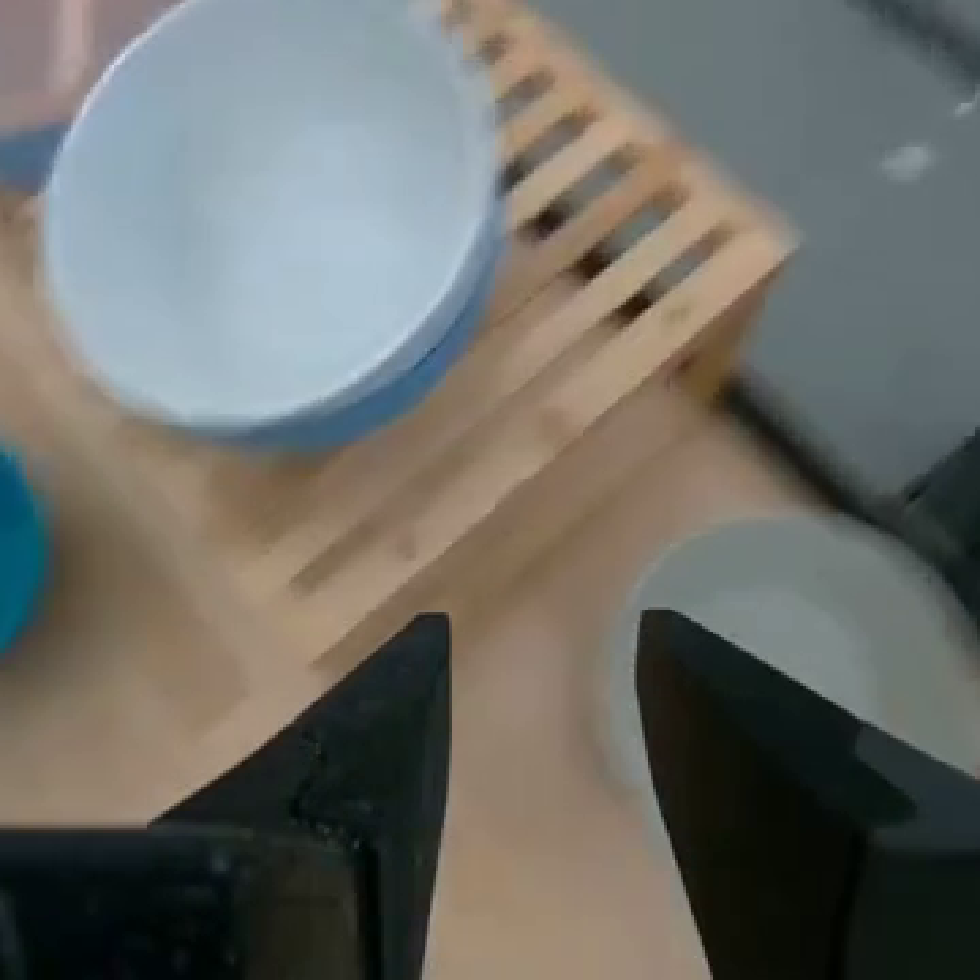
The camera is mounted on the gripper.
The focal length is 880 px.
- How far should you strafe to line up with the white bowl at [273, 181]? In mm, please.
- left: 76 millimeters
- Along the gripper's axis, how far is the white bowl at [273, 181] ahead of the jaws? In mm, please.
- roughly 238 millimeters
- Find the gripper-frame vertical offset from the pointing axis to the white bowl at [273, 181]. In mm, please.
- up: 51 millimeters
